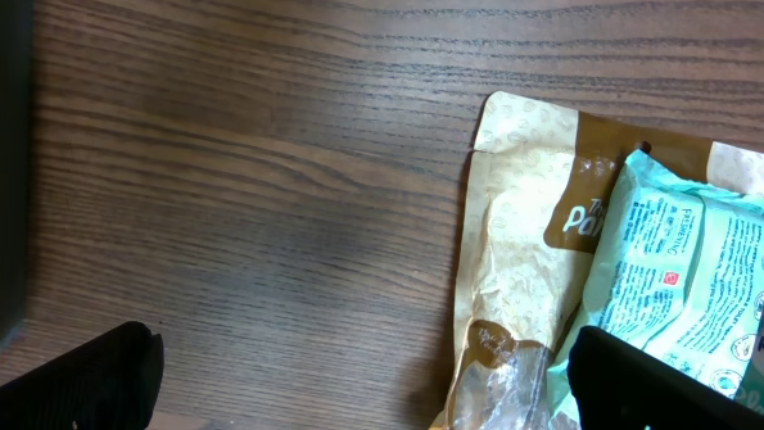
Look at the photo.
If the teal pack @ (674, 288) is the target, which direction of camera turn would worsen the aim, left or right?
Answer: left
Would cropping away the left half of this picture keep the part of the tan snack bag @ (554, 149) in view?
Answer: yes
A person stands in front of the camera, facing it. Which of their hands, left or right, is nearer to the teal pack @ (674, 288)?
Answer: left
